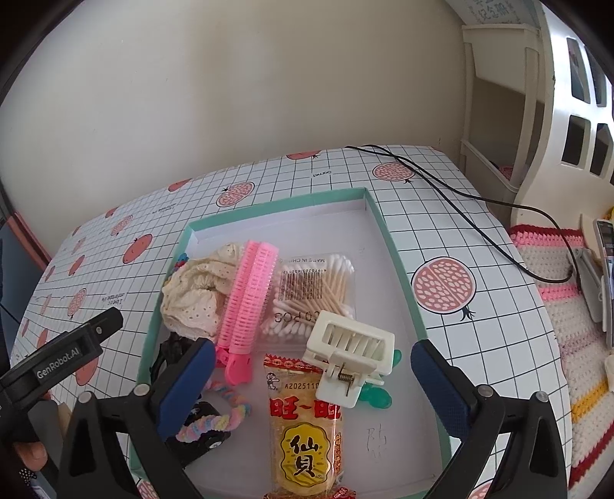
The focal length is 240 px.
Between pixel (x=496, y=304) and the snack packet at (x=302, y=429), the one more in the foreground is the snack packet at (x=302, y=429).
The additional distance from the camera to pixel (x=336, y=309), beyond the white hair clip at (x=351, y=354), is 5.6cm.
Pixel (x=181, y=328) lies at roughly 14.3cm from the camera.
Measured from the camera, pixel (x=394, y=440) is 11.9cm away.
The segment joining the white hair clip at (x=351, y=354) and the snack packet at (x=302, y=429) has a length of 5.2cm.
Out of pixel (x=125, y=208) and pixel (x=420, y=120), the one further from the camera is pixel (x=125, y=208).
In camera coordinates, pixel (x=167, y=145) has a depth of 42.6cm.
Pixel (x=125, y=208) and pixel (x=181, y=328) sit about 54.7cm from each other.
